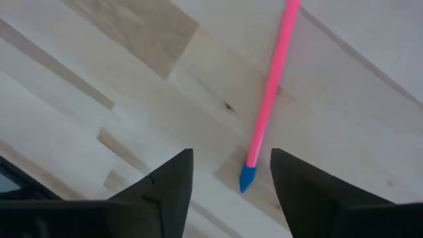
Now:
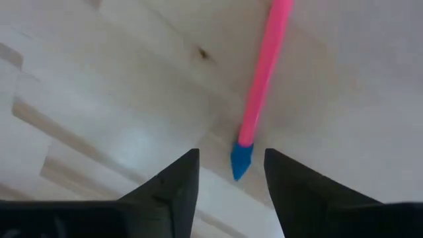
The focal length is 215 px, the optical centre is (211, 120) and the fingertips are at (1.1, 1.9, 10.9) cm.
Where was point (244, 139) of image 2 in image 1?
[249, 161]
